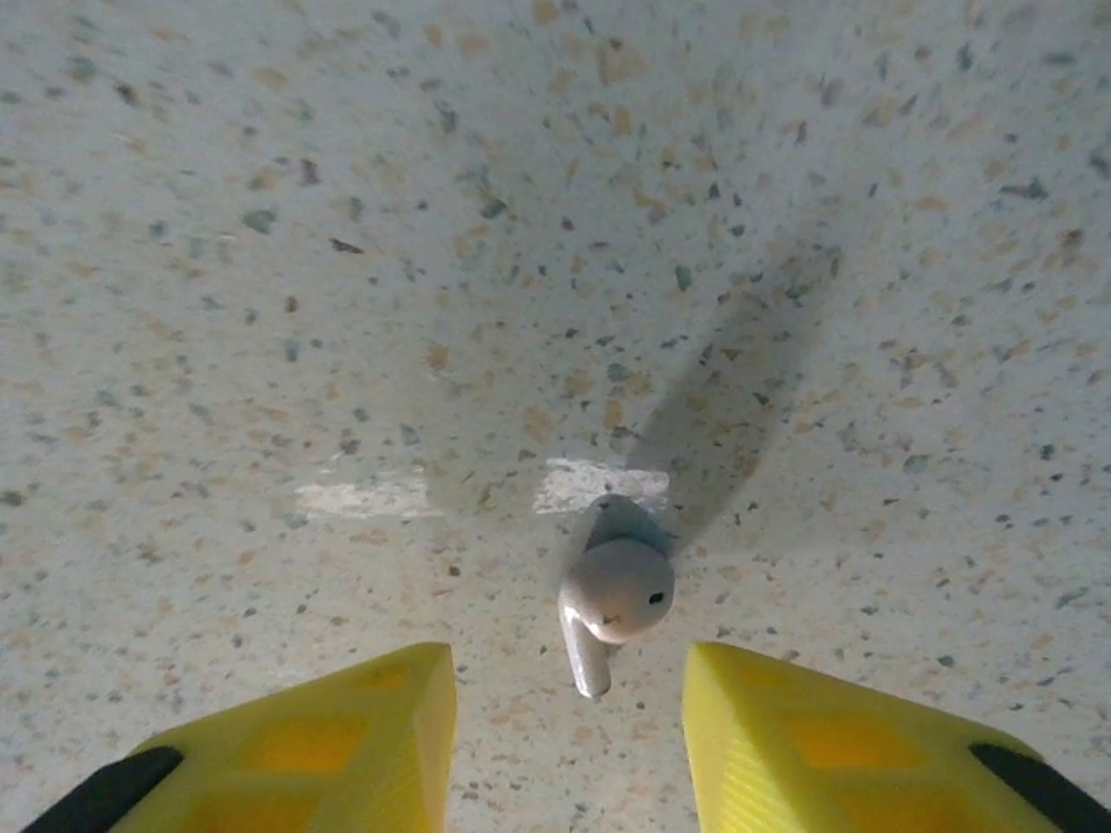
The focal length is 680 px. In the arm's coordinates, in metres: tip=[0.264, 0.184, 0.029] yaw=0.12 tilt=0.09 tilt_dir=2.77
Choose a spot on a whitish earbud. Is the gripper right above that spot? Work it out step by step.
Whitish earbud: pixel (615, 594)
Where the gripper would land: (573, 620)
Offset right in the image: about 0.006 m
Offset up in the image: about 0.005 m
Image right, in the arm's axes = (cos(yaw), sin(yaw)) = (cos(0.12), sin(0.12)) = (0.993, 0.120)
Image up, in the arm's axes = (-sin(yaw), cos(yaw)) = (-0.120, 0.993)
Move = offset right * image right + offset up * image up = 0.006 * (0.993, 0.120) + 0.005 * (-0.120, 0.993) = (0.005, 0.006) m
Target = tip + move = (0.264, 0.184) + (0.005, 0.006) = (0.269, 0.190) m
Distance to move = sqrt(0.005^2 + 0.006^2) = 0.008 m
Lined up (within 0.02 m)? 0.008 < 0.02, so yes
